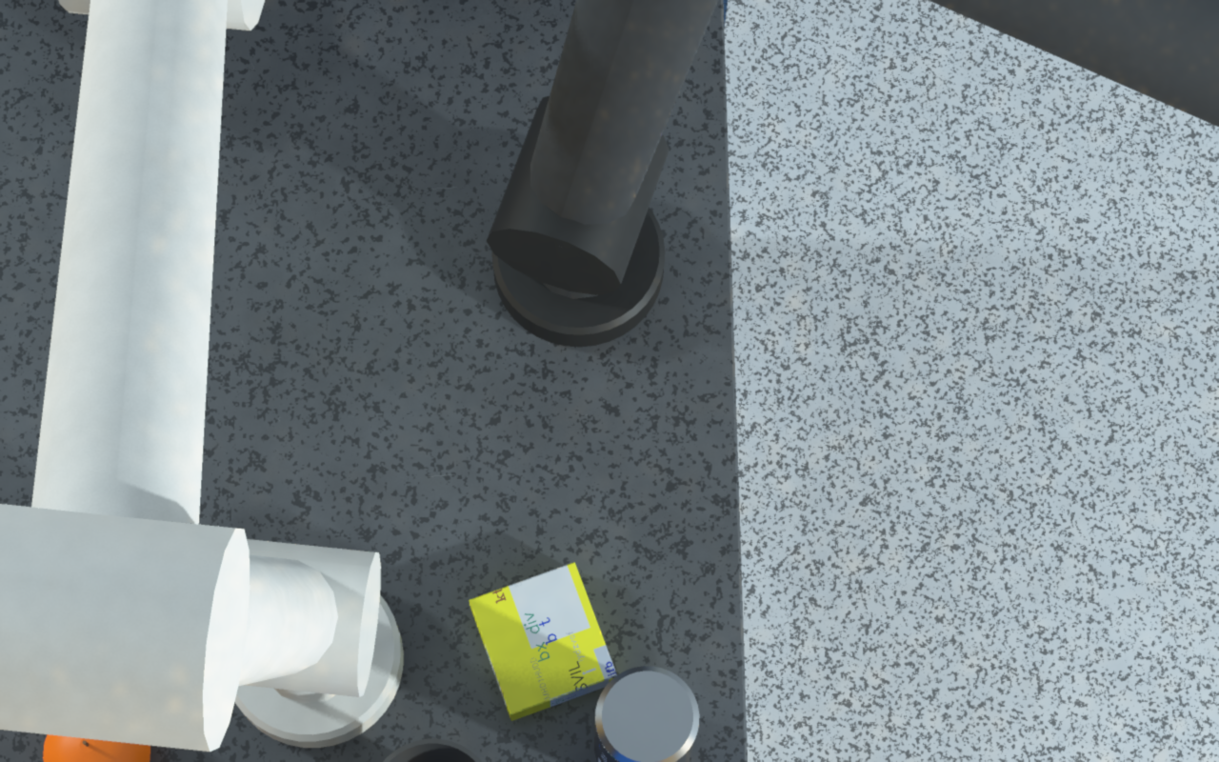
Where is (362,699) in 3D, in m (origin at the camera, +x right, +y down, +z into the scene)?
(-0.165, 0.213, 1.567)

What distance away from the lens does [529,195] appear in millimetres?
1523

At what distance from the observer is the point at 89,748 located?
5.005 ft

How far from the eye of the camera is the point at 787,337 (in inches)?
93.58

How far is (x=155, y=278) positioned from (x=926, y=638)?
1.373 metres

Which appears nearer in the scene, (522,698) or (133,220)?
(133,220)

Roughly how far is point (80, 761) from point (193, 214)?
0.564 m

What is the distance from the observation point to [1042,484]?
2.333 metres

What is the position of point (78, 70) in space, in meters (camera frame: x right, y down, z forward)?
(-0.395, -0.231, 1.742)

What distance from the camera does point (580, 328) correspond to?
5.408ft

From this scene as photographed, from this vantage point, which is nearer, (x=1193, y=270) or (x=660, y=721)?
(x=660, y=721)

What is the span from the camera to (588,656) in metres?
1.585

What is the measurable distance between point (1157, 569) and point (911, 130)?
1.703ft

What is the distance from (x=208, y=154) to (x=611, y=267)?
446mm

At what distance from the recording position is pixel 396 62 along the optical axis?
174.7 cm

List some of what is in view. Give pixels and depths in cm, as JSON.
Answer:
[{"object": "can", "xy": [646, 717], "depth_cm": 147.8}]

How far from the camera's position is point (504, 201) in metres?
1.541
